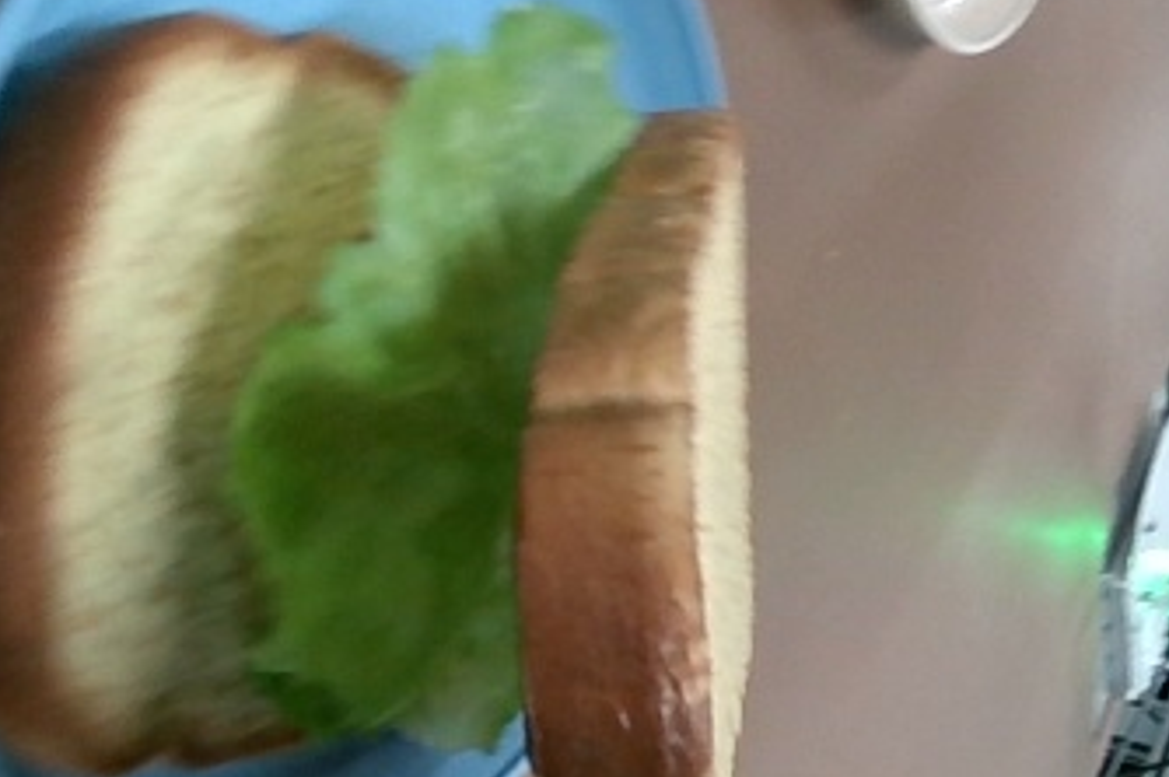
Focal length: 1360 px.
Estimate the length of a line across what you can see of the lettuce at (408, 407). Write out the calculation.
Real span ≈ 10.9 cm
Edge pixels: (342, 736), (486, 30)
Apparent span = √((486 - 342)² + (736 - 30)²) = 721 px
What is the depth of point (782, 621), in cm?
46.1
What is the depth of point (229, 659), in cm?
19.3
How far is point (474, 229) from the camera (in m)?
0.188
